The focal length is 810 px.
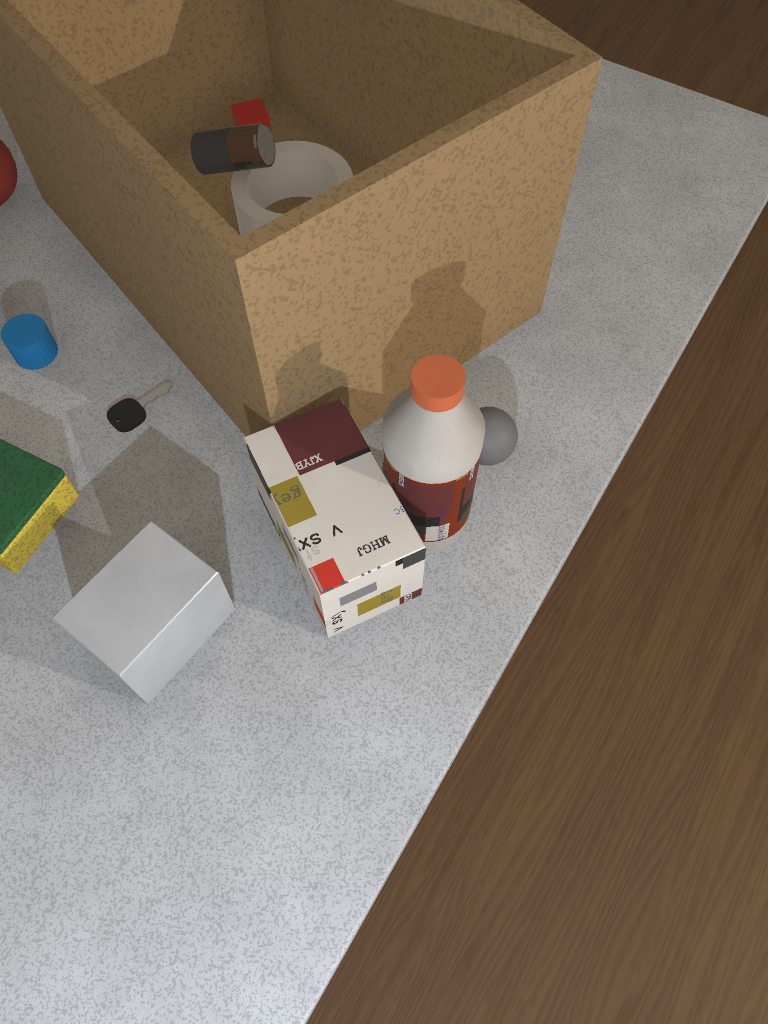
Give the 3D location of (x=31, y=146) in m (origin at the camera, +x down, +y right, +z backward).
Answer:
(-0.291, -0.281, -0.648)

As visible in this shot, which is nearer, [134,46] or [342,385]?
[342,385]

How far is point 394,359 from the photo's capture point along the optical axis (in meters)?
0.575

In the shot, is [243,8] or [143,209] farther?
[243,8]

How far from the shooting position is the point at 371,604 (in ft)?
1.728

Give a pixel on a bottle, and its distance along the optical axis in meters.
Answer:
(434, 450), 0.467 meters

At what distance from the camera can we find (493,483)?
598 millimetres

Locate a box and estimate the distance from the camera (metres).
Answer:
(147,611), 0.484 metres

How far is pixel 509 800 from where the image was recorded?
1.099 metres

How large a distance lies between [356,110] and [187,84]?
0.535 ft

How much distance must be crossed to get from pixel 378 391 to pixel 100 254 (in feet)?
0.895

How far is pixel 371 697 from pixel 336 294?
0.253 metres

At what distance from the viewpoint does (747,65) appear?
6.040 feet

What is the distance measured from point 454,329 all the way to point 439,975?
81.4 centimetres

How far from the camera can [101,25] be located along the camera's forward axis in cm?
65.1

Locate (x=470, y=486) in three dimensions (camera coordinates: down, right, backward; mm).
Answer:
(-16, 55, -516)

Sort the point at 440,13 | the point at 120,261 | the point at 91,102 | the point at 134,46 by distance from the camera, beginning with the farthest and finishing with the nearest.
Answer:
1. the point at 134,46
2. the point at 120,261
3. the point at 440,13
4. the point at 91,102

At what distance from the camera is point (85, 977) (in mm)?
450

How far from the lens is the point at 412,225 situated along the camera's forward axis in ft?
1.567
